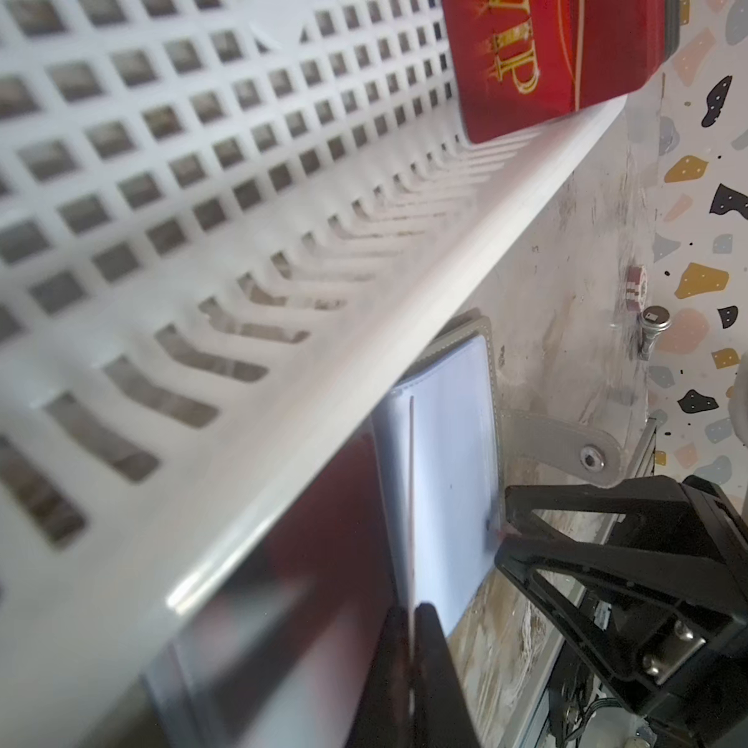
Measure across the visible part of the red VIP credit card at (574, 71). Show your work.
Physical size ≈ 5.7 cm
Edges: (455, 71), (655, 71)
Apparent size = 655 - 455 = 200 px
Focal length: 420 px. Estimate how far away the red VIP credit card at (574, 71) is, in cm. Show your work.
Distance = focal length * physical size / apparent size = 420 * 5.7 / 200 = 12.0 cm
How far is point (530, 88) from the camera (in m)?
0.13
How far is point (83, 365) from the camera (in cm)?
6.8
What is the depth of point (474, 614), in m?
0.19
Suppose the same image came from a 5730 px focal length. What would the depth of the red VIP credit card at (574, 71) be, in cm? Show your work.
Distance = focal length * physical size / apparent size = 5730 * 5.7 / 200 = 163.3 cm
